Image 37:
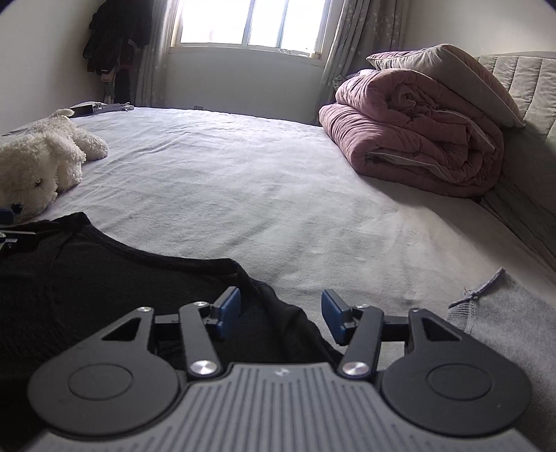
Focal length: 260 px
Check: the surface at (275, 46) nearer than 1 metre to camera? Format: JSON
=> {"result": false}
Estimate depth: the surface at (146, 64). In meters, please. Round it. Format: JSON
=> {"result_m": 1.7}
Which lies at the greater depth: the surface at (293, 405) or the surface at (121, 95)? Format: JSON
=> {"result": "surface at (121, 95)"}
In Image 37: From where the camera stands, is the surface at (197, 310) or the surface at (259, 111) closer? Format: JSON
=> {"result": "surface at (197, 310)"}
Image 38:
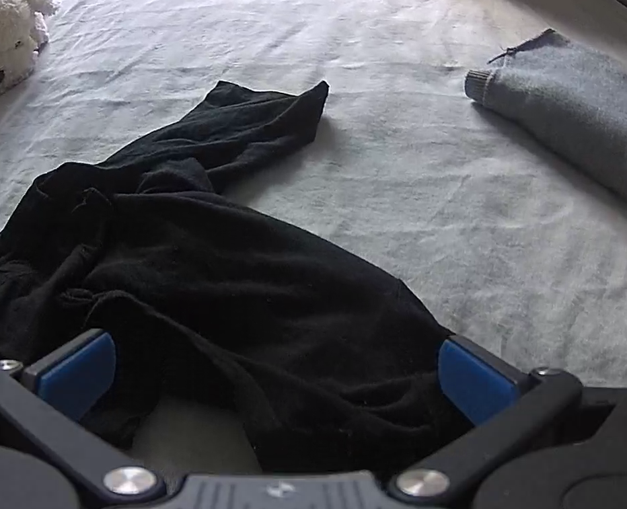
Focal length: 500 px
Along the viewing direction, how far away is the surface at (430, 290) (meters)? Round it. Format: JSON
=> {"result_m": 0.3}
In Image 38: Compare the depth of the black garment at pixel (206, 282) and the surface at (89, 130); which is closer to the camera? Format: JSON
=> {"result": "black garment at pixel (206, 282)"}
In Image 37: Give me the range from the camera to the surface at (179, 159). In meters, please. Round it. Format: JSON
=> {"result_m": 0.5}
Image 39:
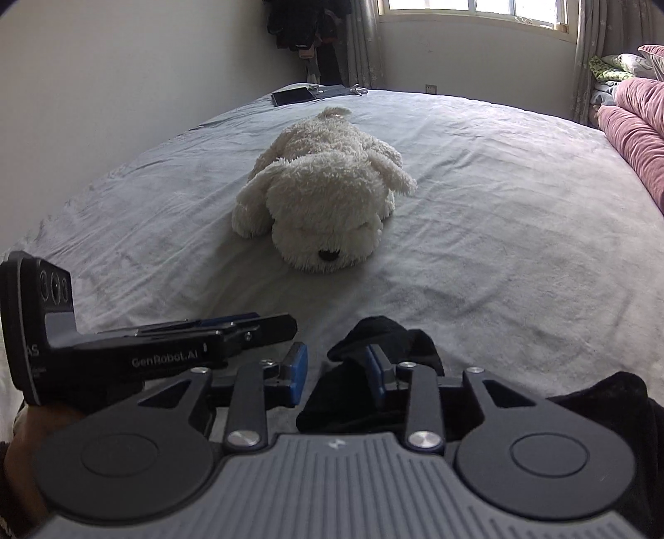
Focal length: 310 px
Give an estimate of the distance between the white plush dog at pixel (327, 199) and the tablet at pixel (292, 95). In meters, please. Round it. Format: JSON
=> {"result_m": 1.2}
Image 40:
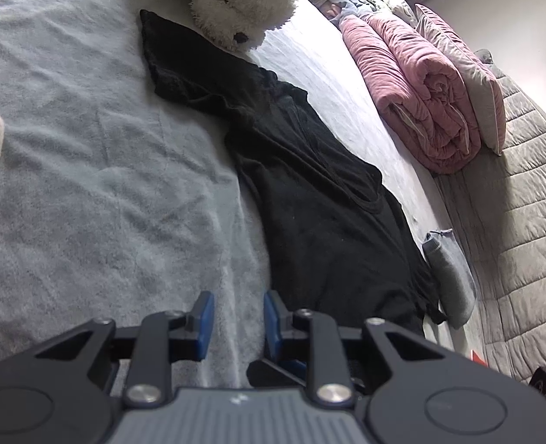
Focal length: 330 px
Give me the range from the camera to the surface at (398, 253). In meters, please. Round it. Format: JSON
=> {"result_m": 0.5}
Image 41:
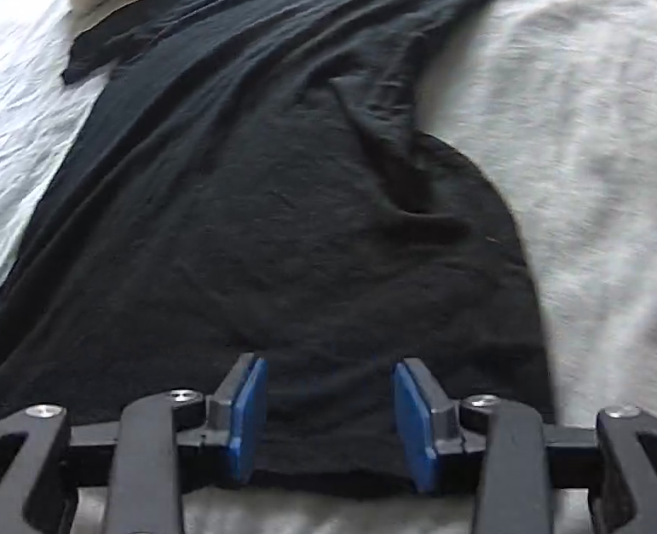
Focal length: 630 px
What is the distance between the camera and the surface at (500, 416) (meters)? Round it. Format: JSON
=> {"result_m": 0.1}
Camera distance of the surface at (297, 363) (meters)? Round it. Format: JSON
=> {"result_m": 0.3}
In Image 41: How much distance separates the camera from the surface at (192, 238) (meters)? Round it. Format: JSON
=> {"result_m": 0.3}
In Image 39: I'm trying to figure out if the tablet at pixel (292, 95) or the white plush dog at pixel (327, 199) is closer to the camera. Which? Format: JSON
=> {"result": "white plush dog"}
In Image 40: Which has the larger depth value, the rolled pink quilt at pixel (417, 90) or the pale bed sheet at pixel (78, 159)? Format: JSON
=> {"result": "rolled pink quilt"}
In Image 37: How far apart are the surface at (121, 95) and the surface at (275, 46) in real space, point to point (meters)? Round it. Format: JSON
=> {"result_m": 1.5}
